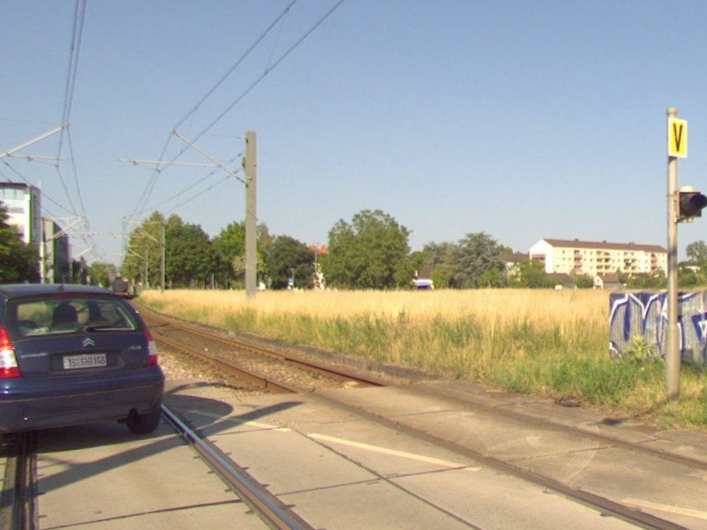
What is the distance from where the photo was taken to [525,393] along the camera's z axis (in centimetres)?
1021

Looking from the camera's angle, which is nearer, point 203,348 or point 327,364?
point 203,348

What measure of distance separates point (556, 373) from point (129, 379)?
6463mm

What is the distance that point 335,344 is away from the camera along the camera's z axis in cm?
1729

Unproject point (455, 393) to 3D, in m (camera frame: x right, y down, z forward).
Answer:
(1.44, 1.74, 10.75)

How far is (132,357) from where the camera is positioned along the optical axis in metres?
6.70

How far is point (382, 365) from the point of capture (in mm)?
14940

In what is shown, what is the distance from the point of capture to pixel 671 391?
25.9ft

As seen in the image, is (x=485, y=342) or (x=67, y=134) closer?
(x=485, y=342)

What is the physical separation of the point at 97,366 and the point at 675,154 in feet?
19.6

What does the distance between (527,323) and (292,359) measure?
7541 mm

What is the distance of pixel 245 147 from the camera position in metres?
30.9

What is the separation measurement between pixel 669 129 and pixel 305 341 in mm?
13332

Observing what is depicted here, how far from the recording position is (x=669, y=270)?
26.1 feet

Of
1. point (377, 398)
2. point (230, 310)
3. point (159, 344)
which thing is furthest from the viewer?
point (230, 310)

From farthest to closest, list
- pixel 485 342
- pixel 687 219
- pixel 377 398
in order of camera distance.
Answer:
pixel 485 342, pixel 377 398, pixel 687 219

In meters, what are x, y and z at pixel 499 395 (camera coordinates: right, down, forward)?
(2.00, 1.74, 10.43)

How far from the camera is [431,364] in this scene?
13.0 m

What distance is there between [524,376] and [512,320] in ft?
6.91

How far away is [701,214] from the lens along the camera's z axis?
7667 mm

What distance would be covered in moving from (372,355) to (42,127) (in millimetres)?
17690

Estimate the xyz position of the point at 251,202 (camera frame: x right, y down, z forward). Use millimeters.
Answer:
(-3736, -2317, 30567)

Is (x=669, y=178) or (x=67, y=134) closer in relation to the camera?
(x=669, y=178)
